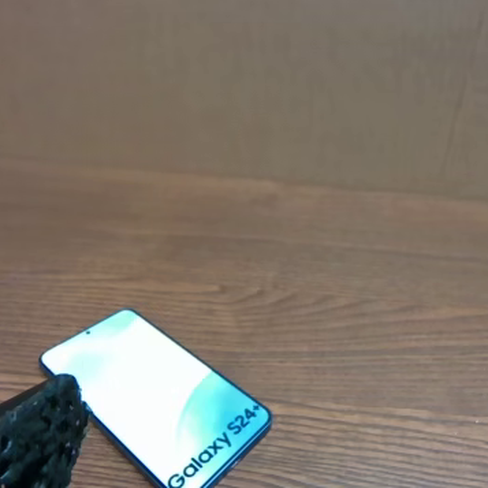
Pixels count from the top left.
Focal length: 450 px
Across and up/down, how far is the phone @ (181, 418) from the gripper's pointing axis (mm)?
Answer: left: 73 millimetres, then down: 144 millimetres
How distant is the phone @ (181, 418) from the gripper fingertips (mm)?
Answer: 204 millimetres
